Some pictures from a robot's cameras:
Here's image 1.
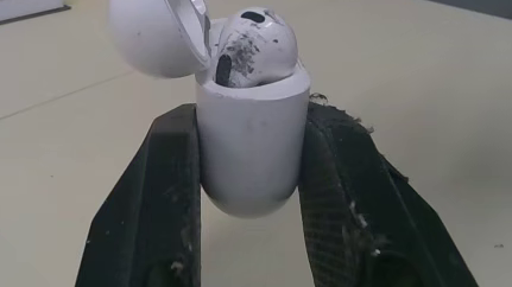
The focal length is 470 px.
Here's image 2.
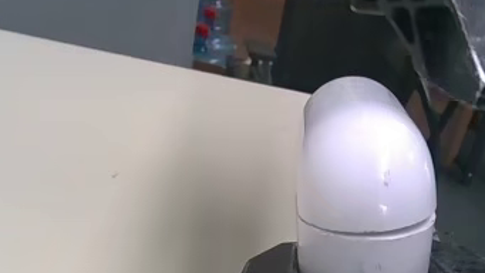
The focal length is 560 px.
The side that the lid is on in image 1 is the left.
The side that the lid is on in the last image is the right.
